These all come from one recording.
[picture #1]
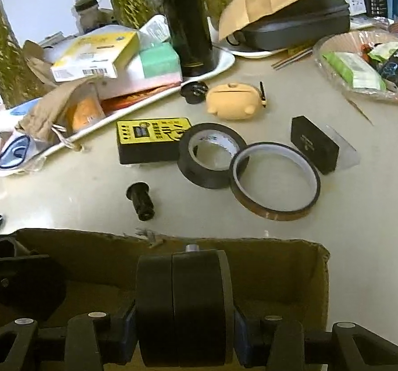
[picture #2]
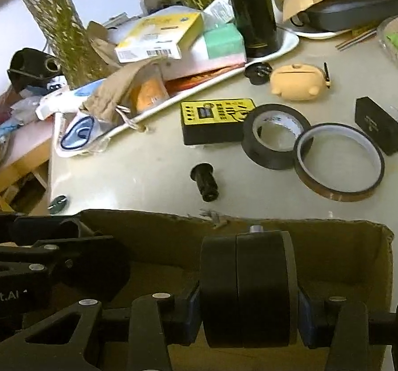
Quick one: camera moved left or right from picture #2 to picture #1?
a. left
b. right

b

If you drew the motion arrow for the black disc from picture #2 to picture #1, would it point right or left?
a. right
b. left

b

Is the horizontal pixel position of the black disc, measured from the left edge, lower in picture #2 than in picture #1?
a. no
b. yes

a

